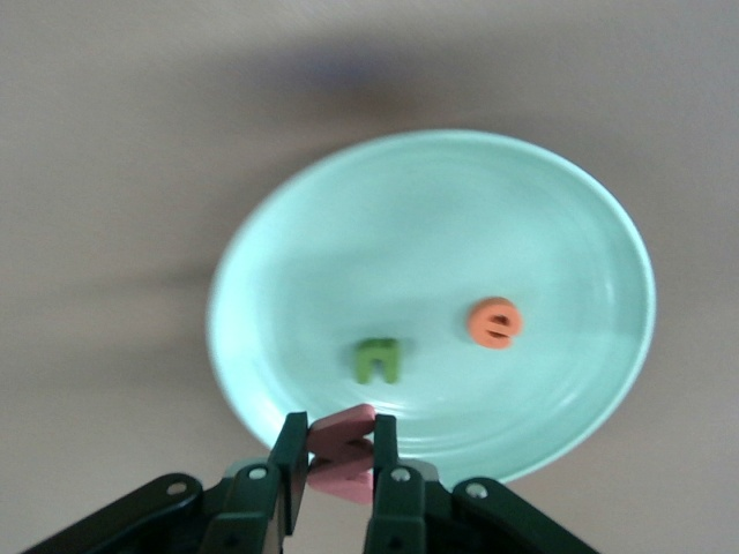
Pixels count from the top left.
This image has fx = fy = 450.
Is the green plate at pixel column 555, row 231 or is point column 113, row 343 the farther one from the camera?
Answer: point column 113, row 343
